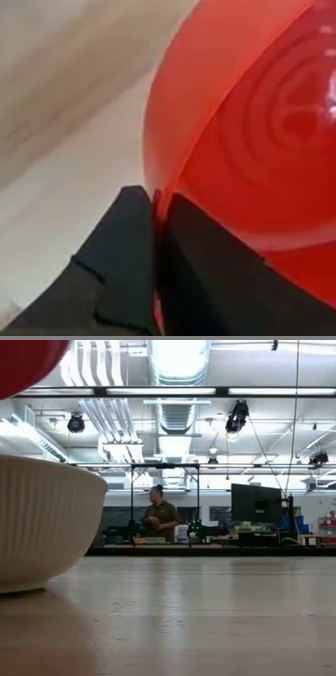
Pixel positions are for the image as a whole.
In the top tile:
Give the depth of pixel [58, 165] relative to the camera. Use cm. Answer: 20.2 centimeters
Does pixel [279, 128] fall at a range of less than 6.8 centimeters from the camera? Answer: no
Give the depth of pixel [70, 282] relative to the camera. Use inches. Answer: 2.8 inches
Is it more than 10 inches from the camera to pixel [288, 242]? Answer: no
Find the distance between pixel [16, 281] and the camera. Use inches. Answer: 8.3 inches
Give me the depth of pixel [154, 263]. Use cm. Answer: 8.7 centimeters
